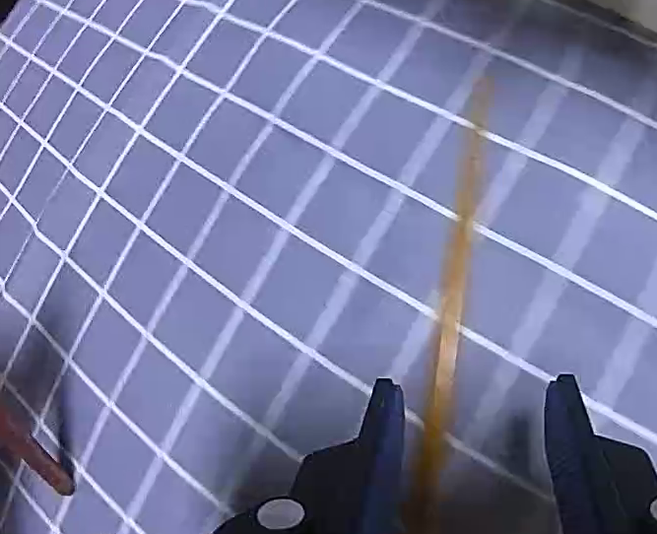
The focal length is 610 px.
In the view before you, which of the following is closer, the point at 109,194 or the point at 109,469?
the point at 109,469

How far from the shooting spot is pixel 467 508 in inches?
5.87

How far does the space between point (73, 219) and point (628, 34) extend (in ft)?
0.69

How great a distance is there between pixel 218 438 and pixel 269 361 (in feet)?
0.10

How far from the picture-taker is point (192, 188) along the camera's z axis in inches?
8.05

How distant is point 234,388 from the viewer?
0.591 feet

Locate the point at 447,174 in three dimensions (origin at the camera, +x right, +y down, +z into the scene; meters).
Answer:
(0.035, -0.027, 0.175)

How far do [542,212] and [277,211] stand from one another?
0.08 m

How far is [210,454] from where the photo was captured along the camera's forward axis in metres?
0.18

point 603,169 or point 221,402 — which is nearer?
point 603,169

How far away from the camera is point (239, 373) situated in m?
0.18

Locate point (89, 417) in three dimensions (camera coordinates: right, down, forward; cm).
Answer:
(-8.5, 5.1, 19.6)

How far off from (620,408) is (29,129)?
257 millimetres

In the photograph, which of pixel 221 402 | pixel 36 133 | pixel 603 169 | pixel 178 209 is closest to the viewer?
pixel 603 169

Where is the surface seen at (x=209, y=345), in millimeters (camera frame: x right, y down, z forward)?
(-38, 24, 187)

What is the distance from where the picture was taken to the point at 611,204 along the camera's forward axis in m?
0.16

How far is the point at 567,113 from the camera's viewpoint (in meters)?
0.17

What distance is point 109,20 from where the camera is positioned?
0.25 metres

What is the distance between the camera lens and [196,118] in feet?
0.70

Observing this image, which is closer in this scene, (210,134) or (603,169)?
(603,169)

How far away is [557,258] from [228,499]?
119mm

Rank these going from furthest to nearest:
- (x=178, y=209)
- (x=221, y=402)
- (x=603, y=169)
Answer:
(x=178, y=209)
(x=221, y=402)
(x=603, y=169)

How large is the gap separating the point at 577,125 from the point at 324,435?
0.12 meters
